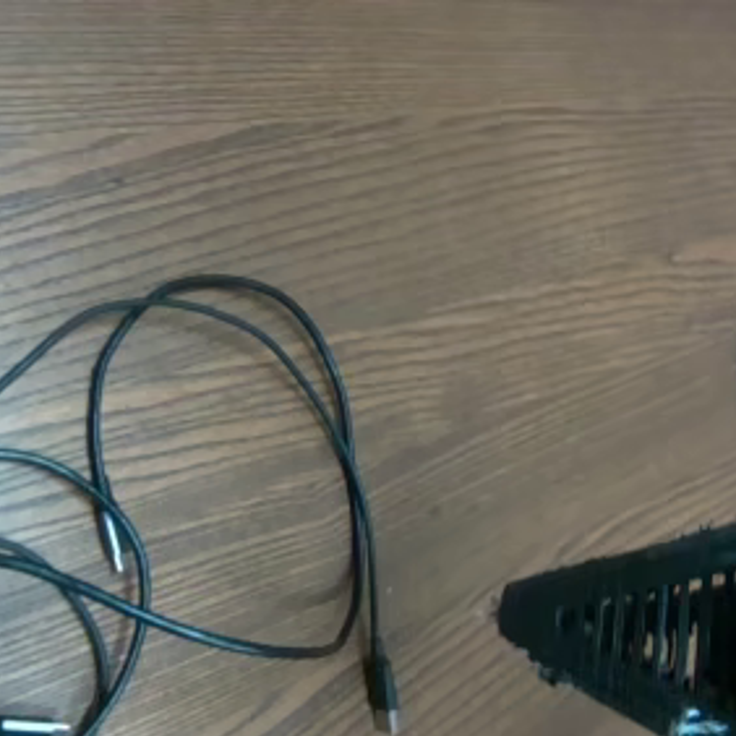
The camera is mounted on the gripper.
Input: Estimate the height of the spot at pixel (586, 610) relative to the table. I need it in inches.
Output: 8 in
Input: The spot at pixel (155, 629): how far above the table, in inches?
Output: 0 in
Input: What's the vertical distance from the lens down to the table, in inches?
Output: 14 in
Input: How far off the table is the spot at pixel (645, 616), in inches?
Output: 9 in
